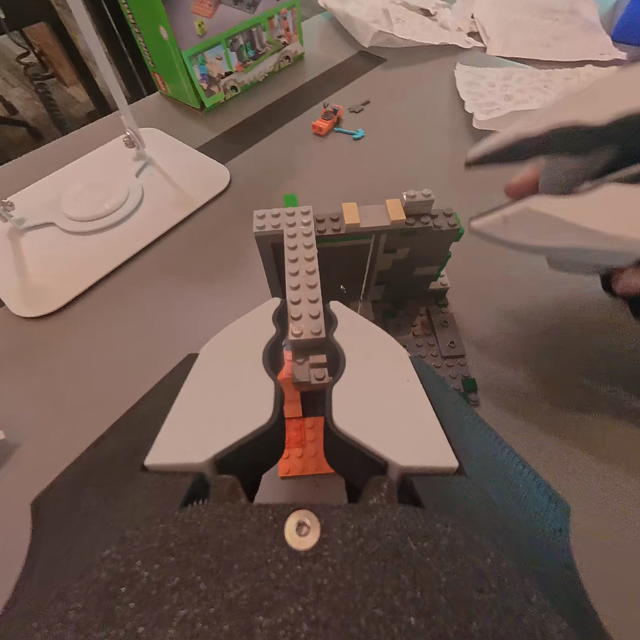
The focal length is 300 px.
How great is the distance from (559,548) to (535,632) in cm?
1.7

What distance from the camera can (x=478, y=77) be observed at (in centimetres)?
38.4

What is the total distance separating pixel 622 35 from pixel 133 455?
74.5 centimetres

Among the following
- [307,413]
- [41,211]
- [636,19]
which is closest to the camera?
[307,413]

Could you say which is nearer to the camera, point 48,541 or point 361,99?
point 48,541

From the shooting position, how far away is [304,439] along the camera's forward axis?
179 mm

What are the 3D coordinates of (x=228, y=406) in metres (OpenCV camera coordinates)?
(-0.023, 0.022, 0.074)

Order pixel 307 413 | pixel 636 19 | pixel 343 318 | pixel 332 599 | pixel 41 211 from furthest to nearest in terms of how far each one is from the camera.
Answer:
1. pixel 636 19
2. pixel 41 211
3. pixel 307 413
4. pixel 343 318
5. pixel 332 599

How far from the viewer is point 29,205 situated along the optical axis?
0.925 feet

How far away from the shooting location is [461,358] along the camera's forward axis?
0.667 ft

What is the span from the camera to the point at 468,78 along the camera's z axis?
38.2cm

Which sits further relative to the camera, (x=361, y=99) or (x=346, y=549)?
(x=361, y=99)

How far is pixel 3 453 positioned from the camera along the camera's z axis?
0.18m

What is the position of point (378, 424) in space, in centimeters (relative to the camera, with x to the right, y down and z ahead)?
(1.4, 2.5, 7.2)

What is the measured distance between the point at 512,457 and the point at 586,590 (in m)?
0.16

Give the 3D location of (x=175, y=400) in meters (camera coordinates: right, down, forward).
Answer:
(-0.038, 0.021, 0.075)

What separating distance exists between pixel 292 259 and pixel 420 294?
117 mm

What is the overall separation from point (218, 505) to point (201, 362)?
4.6 cm

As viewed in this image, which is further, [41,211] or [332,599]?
[41,211]

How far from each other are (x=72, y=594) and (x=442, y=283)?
8.76 inches

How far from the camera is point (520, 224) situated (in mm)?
121

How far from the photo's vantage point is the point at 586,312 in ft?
0.74

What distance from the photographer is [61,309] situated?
23.0cm
